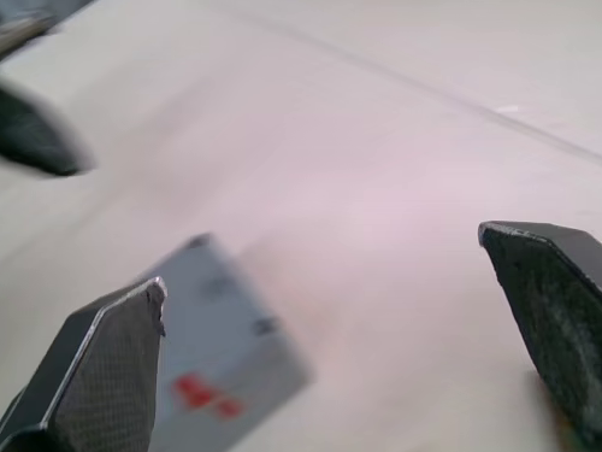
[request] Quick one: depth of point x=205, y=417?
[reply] around 188 mm
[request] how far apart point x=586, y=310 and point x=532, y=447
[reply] around 134 mm
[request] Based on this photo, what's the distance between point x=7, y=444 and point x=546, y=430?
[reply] around 184 mm
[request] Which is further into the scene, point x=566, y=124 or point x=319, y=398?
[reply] point x=566, y=124
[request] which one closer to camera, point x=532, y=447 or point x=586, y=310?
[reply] point x=586, y=310
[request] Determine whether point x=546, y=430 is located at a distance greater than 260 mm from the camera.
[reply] no
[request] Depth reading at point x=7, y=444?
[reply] around 55 mm
